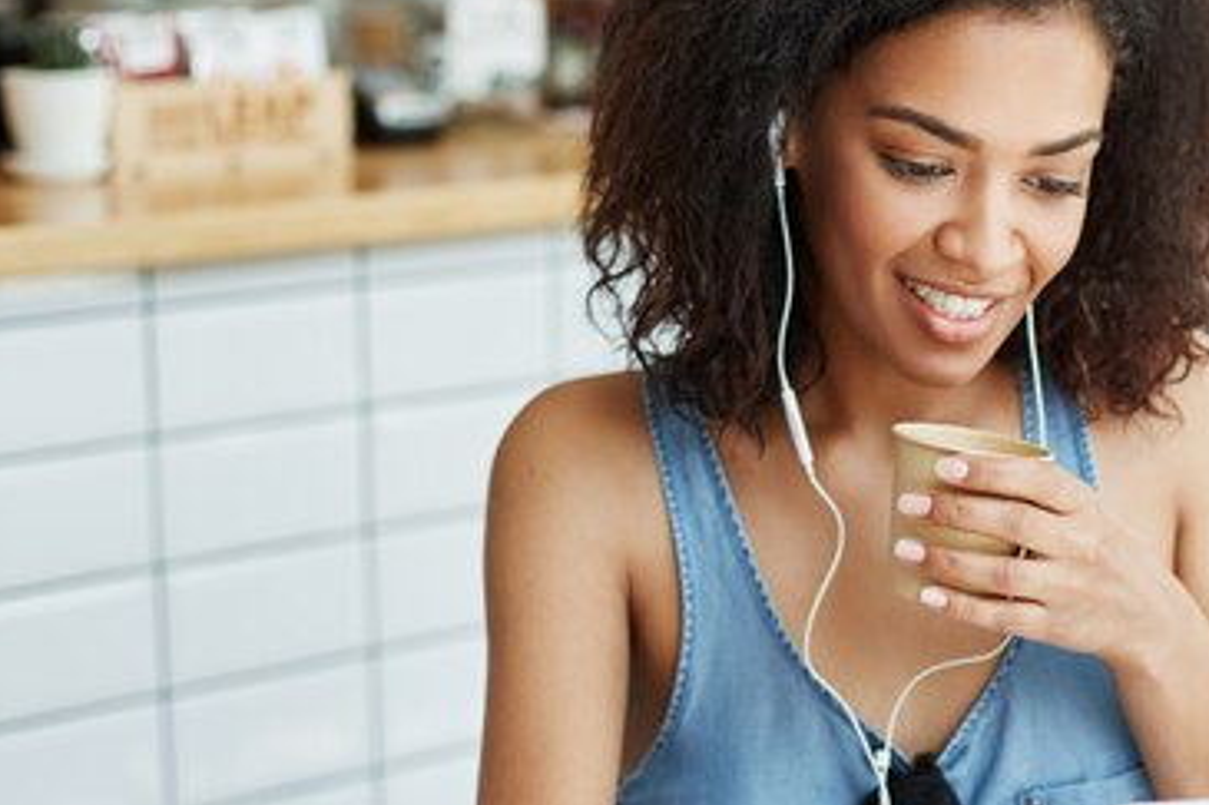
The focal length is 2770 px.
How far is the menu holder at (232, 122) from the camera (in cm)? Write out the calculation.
Endpoints: (110, 135), (353, 123)
True size: about 25.2 cm
Size in pixels = sqrt((353 - 110)^2 + (135 - 123)^2) = 243 px
Depth = focal length * true size / size in pixels = 2770 * 25.2 / 243 = 287.3 cm
